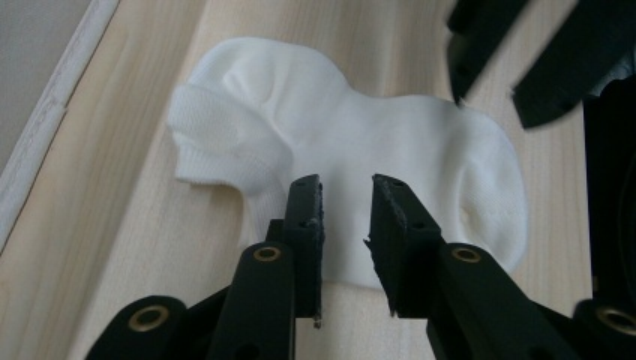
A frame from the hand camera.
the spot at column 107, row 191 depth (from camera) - 5.2in
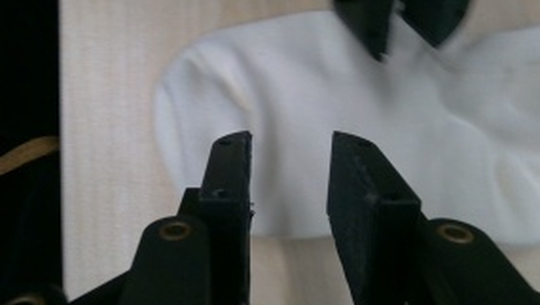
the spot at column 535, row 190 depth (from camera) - 6.2in
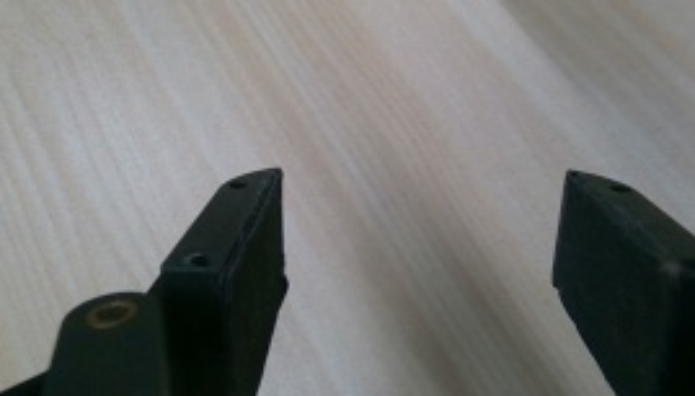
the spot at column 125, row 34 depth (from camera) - 6.7in
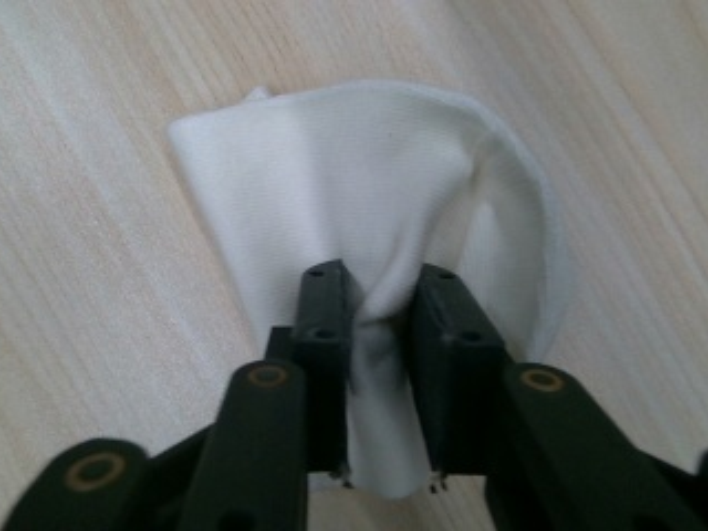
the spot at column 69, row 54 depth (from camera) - 4.2in
